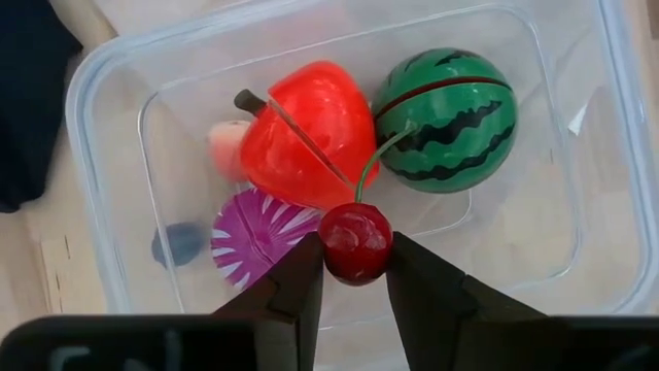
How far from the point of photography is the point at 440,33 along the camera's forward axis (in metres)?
0.173

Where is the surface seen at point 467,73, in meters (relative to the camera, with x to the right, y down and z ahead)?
(0.051, -0.042, 0.121)

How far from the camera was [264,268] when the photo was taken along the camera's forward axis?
142 millimetres

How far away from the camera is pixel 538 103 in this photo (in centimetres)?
18.1

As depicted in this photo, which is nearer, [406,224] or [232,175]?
[232,175]

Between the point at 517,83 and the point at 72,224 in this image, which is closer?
the point at 517,83

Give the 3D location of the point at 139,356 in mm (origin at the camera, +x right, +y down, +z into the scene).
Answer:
(-21, 18, 36)

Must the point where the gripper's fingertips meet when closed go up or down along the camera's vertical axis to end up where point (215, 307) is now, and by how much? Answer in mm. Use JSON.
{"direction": "down", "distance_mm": 51}

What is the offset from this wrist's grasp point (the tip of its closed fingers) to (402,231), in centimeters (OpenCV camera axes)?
(3.1, 0.5, 7.8)

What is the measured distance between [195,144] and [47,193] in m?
0.095

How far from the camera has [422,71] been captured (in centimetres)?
12.5

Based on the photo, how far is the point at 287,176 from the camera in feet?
0.412

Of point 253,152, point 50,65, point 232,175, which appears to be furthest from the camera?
point 50,65

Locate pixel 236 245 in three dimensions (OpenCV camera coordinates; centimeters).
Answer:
(-3.9, 2.4, 14.2)

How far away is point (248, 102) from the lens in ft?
0.419

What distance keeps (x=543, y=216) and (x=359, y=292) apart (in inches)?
4.33

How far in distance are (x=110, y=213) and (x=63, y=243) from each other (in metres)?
0.128

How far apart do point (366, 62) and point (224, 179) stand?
10.2cm

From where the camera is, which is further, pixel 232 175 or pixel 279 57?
pixel 279 57

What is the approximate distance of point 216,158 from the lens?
16.0 centimetres

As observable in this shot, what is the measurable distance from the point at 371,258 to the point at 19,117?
209 millimetres

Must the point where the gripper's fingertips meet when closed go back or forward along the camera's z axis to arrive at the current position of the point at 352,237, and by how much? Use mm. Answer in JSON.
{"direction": "back", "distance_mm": 19}

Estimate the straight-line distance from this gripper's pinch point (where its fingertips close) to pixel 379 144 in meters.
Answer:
0.045

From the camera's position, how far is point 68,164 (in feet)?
0.648

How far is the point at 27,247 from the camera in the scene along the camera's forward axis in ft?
0.658

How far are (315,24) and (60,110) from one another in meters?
0.152

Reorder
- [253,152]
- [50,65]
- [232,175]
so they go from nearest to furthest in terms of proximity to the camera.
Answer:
1. [253,152]
2. [232,175]
3. [50,65]
